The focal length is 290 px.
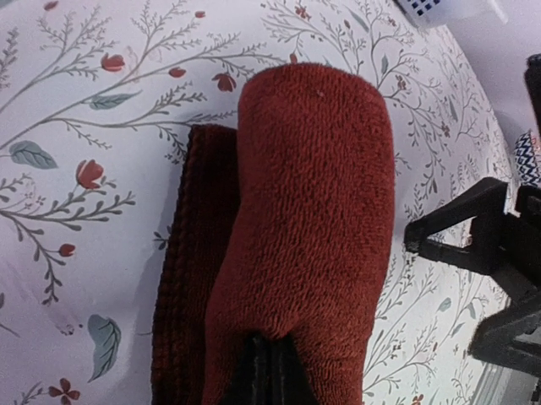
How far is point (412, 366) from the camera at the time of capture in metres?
0.16

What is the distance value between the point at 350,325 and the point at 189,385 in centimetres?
6.7

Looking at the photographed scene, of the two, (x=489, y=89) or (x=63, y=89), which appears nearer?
(x=63, y=89)

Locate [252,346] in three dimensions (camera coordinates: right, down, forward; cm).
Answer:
(-0.5, 4.4, 7.8)

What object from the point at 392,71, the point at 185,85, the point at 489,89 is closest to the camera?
the point at 185,85

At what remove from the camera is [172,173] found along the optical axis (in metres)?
0.11

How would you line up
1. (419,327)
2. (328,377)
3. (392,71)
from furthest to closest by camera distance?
(392,71) > (419,327) > (328,377)

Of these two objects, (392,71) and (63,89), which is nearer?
(63,89)

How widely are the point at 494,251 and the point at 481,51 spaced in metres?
0.42

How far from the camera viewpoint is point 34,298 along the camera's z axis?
7.8 cm

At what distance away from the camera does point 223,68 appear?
13.5cm

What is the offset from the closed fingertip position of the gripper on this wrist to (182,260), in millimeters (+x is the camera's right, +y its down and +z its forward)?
(-33, -28, 10)

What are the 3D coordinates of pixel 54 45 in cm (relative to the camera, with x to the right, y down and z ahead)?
(-9.8, -7.0, 9.4)

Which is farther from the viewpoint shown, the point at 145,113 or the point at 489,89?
the point at 489,89

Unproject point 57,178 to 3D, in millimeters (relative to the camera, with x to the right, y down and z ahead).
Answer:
(-81, -8, 90)

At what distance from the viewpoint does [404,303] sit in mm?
168

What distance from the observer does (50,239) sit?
0.281 ft

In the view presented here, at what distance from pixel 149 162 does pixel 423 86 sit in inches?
10.22

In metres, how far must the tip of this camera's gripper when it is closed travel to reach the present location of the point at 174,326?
0.04

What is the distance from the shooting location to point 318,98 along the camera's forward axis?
0.08 m

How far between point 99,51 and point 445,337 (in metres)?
0.30

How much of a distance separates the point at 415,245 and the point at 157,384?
6.08 inches

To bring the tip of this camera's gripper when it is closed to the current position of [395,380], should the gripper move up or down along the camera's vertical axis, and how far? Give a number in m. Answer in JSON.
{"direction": "down", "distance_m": 0.071}

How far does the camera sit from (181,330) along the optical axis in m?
0.10

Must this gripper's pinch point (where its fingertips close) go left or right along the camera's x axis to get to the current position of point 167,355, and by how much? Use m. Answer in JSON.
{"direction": "left", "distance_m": 0.039}

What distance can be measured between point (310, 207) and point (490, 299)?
318 mm

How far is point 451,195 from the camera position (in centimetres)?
22.6
